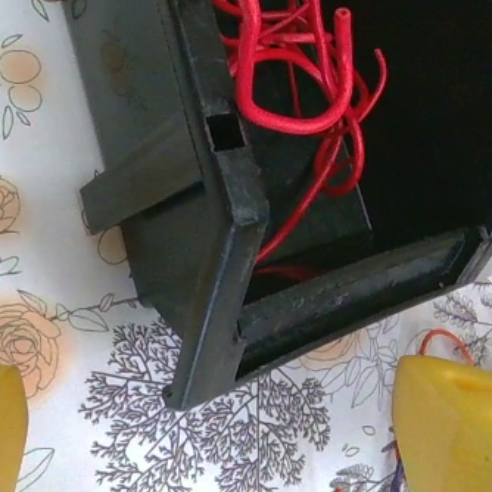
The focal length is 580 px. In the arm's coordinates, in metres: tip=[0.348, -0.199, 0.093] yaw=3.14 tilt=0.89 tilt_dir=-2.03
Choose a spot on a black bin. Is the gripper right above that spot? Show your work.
Black bin: pixel (467, 127)
Where the gripper would land: (74, 383)
Offset right in the image ~ 0.106 m
Offset up in the image ~ 0.075 m
Image right, in the arm's axes = (cos(yaw), sin(yaw)) = (cos(3.14), sin(3.14)) = (-1.000, 0.002)
Image up, in the arm's axes = (-sin(yaw), cos(yaw)) = (-0.002, -1.000)
Move = offset right * image right + offset up * image up = 0.106 * (-1.000, 0.002) + 0.075 * (-0.002, -1.000) = (-0.106, -0.075) m
Goal = tip + move = (0.348, -0.199) + (-0.106, -0.075) = (0.242, -0.274) m
Length of the move = sqrt((-0.106)**2 + (-0.075)**2) = 0.130 m
Lined up (within 0.02 m)? 0.130 >= 0.02, so no
